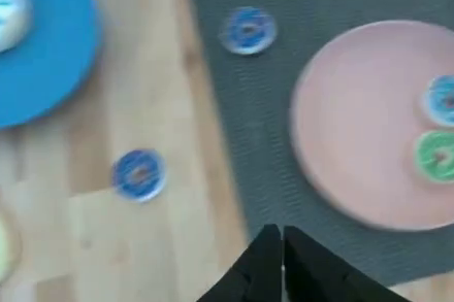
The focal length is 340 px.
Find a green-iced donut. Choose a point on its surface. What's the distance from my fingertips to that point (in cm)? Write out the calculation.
Where the fingertips would meet: at (280, 237), depth ≈ 10.9 cm
Green-iced donut: at (441, 147), depth ≈ 29.5 cm
Ahead = object depth - fingertip depth = 29.5 - 10.9 = 18.6 cm
Right of the fingertips ≈ 16.0 cm
Down from the fingertips ≈ -4.8 cm
Straight-line distance = sqrt(ahead^2 + right^2 + down^2) = sqrt(18.6^2 + 16.0^2 + (-4.8)^2) = 25.0 cm
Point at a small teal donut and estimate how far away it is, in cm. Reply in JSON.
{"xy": [450, 96], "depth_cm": 30.4}
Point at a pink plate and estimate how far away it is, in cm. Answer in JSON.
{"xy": [361, 122], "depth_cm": 31.8}
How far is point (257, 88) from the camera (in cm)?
33.7
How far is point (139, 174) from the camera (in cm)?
31.1
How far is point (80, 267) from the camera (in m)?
0.31
